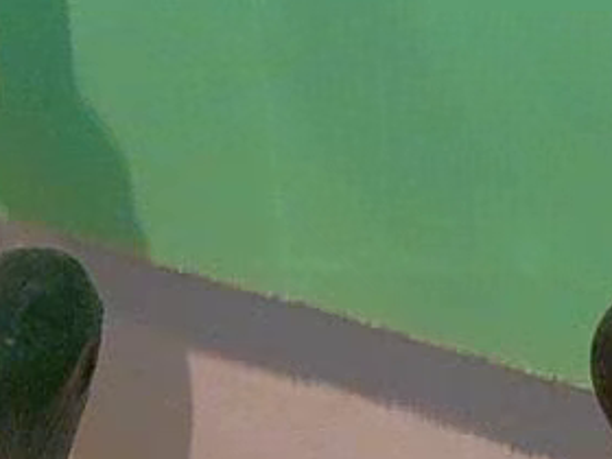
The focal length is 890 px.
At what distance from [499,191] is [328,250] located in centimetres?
7.5

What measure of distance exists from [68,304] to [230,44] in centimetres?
20.7

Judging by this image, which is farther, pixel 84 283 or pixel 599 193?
pixel 599 193

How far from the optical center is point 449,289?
301mm

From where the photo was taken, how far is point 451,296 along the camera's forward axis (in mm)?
301

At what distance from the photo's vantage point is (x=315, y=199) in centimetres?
30.8

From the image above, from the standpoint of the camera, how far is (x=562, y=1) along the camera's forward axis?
227mm

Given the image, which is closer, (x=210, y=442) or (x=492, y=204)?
(x=492, y=204)

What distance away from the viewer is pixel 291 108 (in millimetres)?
290

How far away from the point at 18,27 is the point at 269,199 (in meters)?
0.12

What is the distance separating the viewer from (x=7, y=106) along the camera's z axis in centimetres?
36.6

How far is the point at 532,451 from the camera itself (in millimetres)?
353

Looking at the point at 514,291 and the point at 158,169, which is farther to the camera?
the point at 158,169

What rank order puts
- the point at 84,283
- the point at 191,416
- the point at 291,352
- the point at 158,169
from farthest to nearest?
1. the point at 191,416
2. the point at 291,352
3. the point at 158,169
4. the point at 84,283

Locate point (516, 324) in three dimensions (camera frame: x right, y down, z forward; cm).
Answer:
(7.0, 3.2, 29.4)

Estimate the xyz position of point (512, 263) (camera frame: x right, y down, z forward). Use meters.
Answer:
(0.065, 0.011, 0.280)

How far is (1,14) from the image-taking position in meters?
0.34

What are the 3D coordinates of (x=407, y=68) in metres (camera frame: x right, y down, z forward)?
(0.029, -0.047, 0.259)

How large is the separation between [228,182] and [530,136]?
0.12 m

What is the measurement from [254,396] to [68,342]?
13.72 inches

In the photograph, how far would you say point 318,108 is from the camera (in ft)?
0.93

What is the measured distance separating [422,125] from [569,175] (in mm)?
45

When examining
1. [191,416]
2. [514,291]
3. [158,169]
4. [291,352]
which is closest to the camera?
[514,291]
